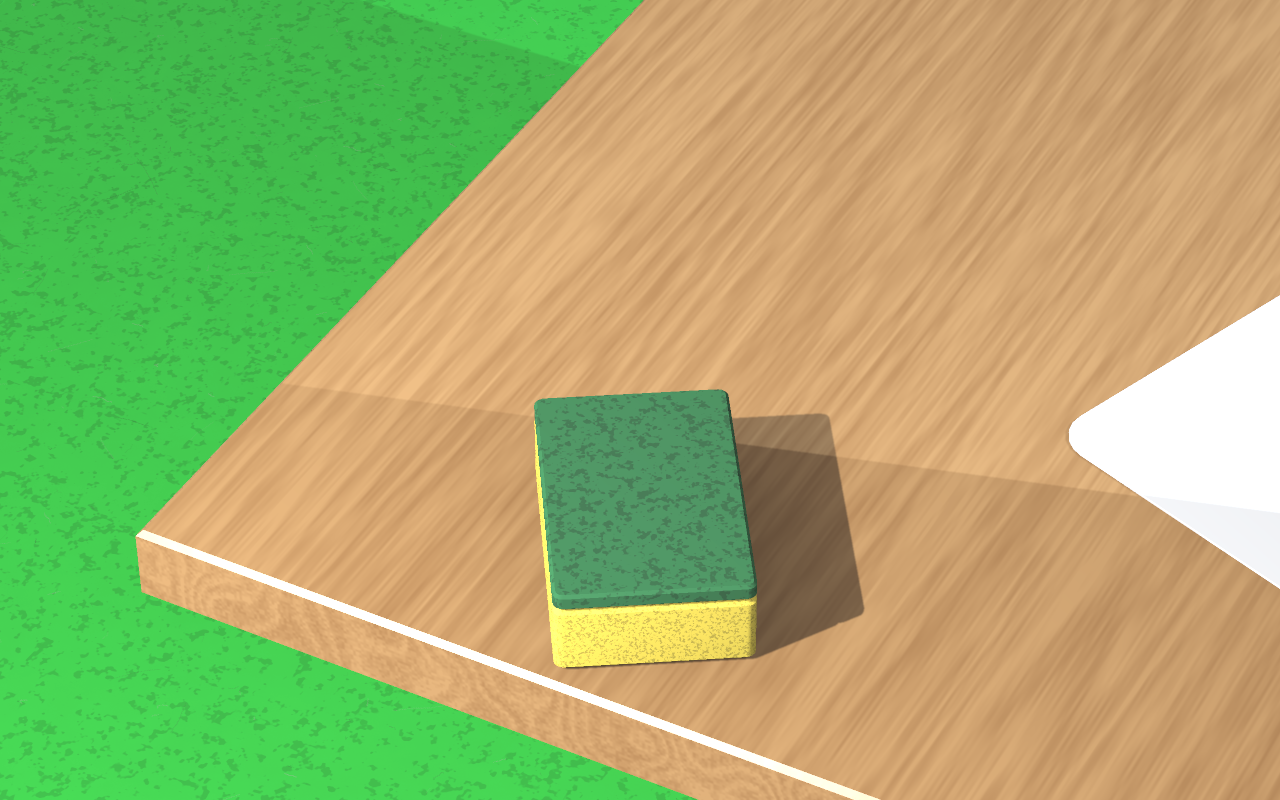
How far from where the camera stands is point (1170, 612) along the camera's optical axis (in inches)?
51.10

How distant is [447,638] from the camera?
1.29 m

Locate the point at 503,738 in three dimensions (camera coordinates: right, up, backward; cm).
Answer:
(-8.3, -20.6, -244.4)

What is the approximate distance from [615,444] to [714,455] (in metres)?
0.03

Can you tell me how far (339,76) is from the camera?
298.8 cm

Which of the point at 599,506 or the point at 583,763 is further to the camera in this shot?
the point at 583,763

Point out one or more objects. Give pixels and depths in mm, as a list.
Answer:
- sponge [644,529]: 1282 mm

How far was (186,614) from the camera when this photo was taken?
8.302 ft

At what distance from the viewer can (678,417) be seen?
1.32 metres

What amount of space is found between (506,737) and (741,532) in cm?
118.1

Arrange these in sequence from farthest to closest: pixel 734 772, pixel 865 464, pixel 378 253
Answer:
1. pixel 378 253
2. pixel 865 464
3. pixel 734 772

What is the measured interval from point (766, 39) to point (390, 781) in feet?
3.15

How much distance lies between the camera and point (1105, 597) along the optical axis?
130.4 cm

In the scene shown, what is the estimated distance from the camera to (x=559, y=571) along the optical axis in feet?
4.15

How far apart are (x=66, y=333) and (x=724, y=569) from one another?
60.85 inches

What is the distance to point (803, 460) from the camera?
1.36 metres

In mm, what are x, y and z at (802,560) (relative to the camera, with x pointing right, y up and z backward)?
(53, -53, -1318)

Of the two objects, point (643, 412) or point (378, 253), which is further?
point (378, 253)
